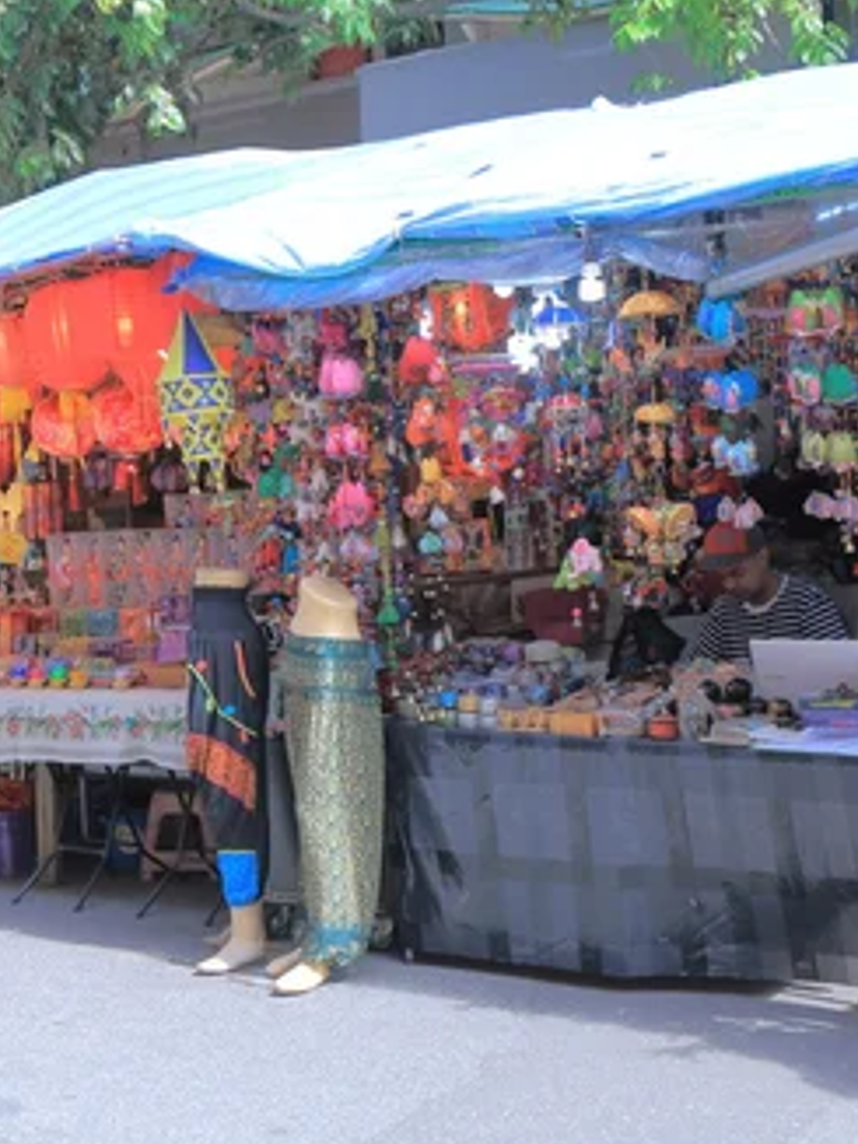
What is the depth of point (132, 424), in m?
7.43
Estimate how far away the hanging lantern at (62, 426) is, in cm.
773.4
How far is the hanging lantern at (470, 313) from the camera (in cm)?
661.3
